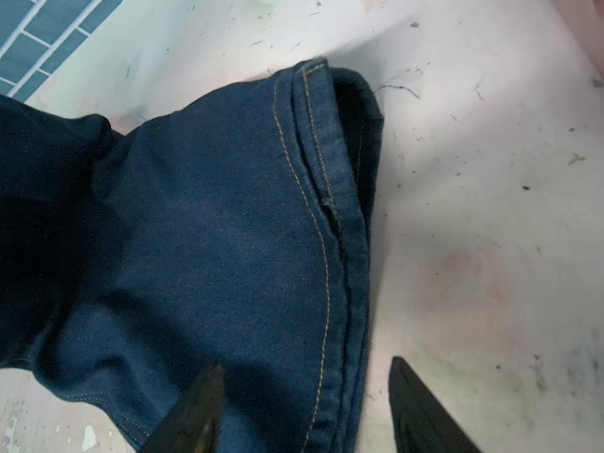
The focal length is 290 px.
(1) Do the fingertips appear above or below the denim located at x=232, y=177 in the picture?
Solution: In the picture, the fingertips are below the denim located at x=232, y=177.
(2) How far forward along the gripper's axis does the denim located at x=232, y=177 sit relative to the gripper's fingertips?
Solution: Approx. 0.106 m.
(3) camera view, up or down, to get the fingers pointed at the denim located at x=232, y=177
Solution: Up, as the camera sees it.
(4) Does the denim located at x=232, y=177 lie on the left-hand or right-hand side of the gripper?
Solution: Should be left.
